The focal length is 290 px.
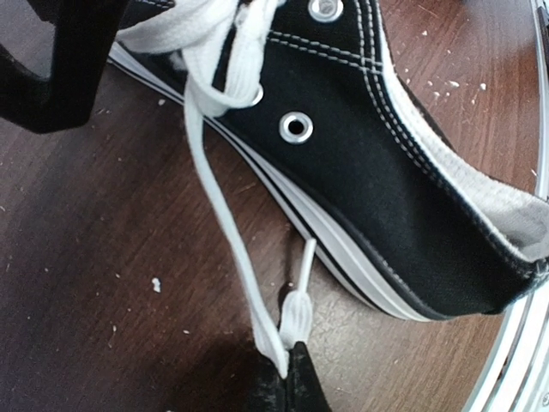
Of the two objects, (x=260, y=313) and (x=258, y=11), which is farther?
(x=260, y=313)

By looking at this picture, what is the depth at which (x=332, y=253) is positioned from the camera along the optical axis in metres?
0.090

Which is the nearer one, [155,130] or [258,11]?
[258,11]

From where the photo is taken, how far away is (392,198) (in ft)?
0.242

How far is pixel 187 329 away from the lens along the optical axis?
9.2cm

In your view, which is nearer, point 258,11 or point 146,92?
point 258,11

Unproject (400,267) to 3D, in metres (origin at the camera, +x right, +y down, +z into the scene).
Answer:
(0.034, 0.015, 0.077)

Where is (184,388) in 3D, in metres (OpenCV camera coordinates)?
(-0.035, 0.062, 0.087)

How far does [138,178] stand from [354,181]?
0.254 ft

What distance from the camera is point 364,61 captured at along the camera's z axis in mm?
65

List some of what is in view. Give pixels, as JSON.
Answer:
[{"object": "white lace", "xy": [225, 225]}]

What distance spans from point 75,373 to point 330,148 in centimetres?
12.0

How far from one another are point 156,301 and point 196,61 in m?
0.078

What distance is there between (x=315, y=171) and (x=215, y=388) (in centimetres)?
8.1

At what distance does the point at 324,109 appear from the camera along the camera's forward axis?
2.84 inches

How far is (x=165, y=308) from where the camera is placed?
0.301 ft

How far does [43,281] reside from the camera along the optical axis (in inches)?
3.28

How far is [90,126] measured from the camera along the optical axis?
0.099m
